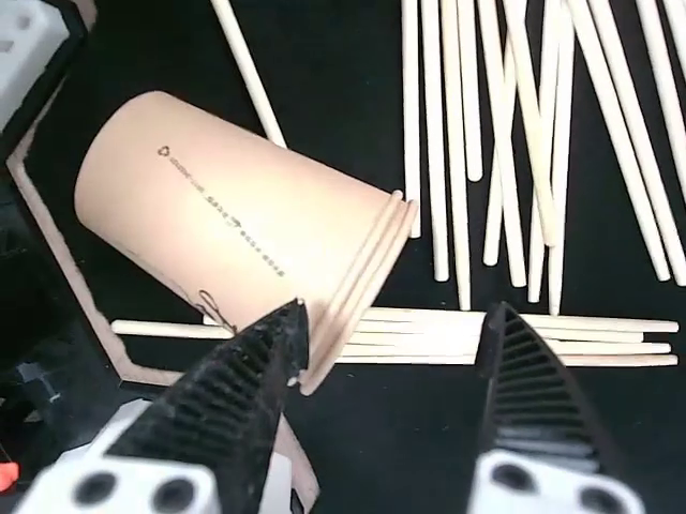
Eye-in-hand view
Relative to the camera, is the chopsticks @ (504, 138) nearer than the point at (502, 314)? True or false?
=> false
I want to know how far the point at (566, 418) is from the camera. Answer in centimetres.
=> approx. 8.8 cm
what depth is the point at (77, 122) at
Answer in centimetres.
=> approx. 18.7 cm
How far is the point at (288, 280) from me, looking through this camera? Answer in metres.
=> approx. 0.145 m
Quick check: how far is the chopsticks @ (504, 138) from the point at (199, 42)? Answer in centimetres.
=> approx. 12.2 cm
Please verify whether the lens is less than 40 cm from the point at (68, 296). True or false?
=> true
